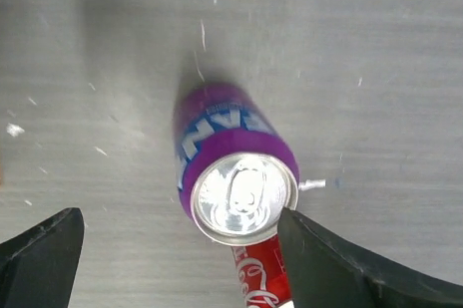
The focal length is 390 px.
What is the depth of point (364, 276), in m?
0.083
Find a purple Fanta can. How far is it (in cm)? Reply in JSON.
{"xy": [237, 171], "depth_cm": 18.8}
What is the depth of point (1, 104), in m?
0.280
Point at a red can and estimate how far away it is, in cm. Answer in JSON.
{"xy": [257, 261], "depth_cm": 25.9}
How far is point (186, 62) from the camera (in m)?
0.276
